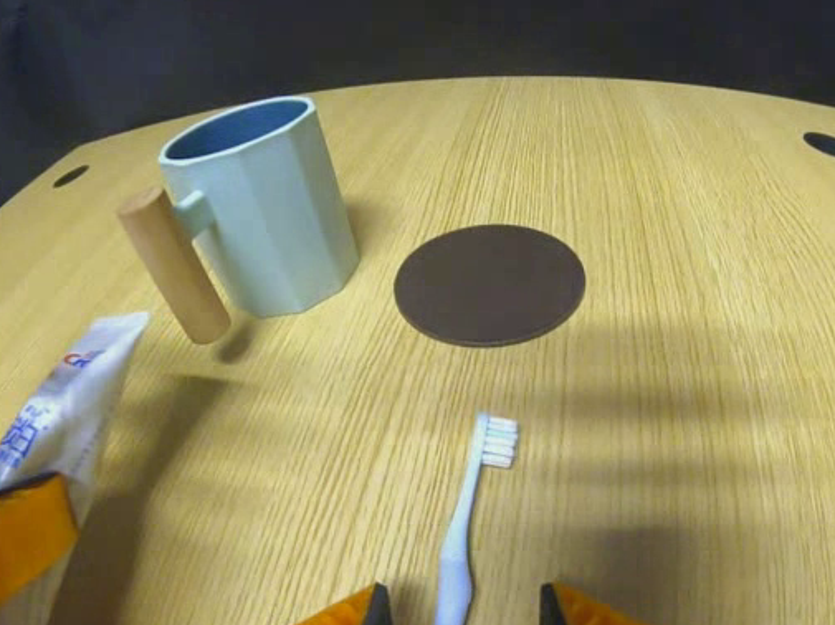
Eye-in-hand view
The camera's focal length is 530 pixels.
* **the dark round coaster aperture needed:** 9.2 cm
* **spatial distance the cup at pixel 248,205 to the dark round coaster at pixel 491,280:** 12.0 cm
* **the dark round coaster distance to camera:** 25.0 cm
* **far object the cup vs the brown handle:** the cup
